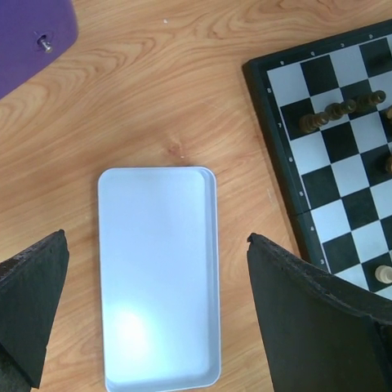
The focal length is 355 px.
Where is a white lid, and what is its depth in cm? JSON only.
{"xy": [159, 278], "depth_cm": 30.6}
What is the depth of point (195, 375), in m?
0.31
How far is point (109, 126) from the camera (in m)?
0.30
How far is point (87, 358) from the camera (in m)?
0.30
